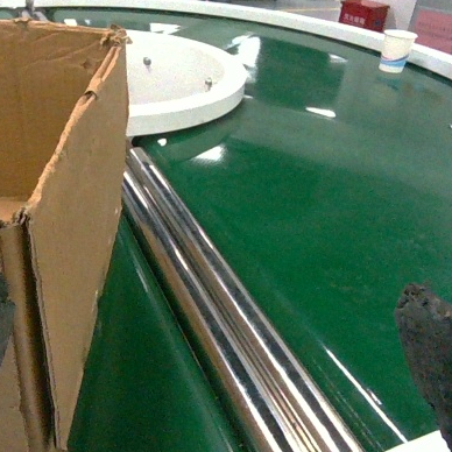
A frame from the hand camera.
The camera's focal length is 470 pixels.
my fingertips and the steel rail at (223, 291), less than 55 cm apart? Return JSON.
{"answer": true}
